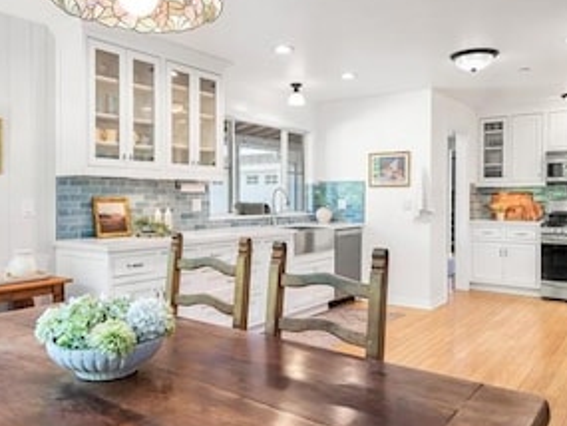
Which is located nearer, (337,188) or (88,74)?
(88,74)

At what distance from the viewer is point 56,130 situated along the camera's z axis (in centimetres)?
361

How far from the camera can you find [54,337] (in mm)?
1338

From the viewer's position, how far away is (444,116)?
5.92 m

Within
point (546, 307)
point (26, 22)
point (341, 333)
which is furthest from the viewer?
point (546, 307)

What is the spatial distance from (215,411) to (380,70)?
4.26m

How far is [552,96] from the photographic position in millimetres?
6051

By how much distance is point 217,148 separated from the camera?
15.3 feet

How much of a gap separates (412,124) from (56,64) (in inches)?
144

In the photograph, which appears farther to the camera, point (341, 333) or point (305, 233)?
point (305, 233)

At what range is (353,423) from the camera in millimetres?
1134

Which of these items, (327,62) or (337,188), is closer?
(327,62)

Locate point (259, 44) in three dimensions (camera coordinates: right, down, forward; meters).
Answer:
(-0.19, -1.33, 4.12)

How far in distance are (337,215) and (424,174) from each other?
123 cm

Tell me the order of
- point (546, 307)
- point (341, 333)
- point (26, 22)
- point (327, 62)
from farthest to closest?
point (546, 307), point (327, 62), point (26, 22), point (341, 333)

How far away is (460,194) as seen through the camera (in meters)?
6.75

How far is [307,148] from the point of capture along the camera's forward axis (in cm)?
653

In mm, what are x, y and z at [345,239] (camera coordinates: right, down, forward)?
(680, 292, 5830)

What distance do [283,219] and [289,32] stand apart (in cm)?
268

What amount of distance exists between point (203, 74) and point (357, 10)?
1.59 meters

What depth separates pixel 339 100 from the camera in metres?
6.32

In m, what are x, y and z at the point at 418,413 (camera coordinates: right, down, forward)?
(0.30, 0.44, 1.18)

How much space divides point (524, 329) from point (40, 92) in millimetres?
4447
